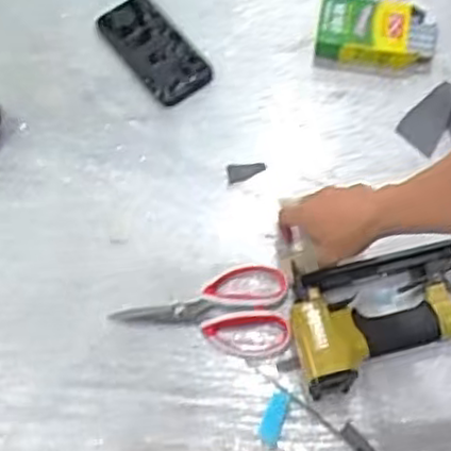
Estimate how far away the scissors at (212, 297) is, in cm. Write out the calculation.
Edges: (108, 318), (287, 281)
Actual size parallel to the image plane ≈ 19.8 cm
Size in pixels = √((287 - 108)² + (318 - 281)²) = 183 px
Focal length ≈ 740 px
Distance = focal length · actual size / size in pixels = 740 · 19.8 / 183 = 80.1 cm
